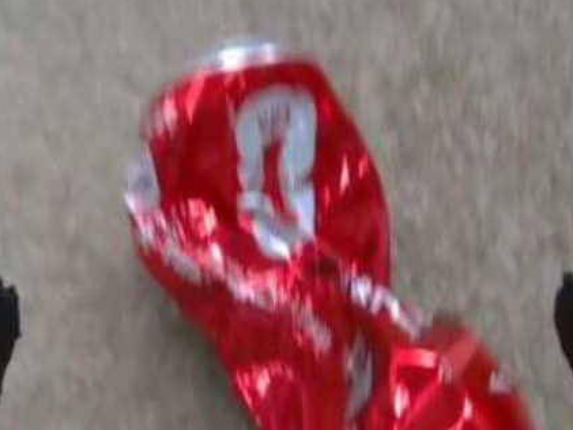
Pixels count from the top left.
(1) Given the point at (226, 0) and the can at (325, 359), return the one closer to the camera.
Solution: can at (325, 359)
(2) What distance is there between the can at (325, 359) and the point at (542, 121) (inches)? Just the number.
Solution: 5
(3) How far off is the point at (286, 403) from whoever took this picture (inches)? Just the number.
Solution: 7
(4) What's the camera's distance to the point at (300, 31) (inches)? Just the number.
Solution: 10
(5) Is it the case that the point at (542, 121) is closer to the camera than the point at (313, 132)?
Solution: nope
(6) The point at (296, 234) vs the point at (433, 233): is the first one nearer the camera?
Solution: yep
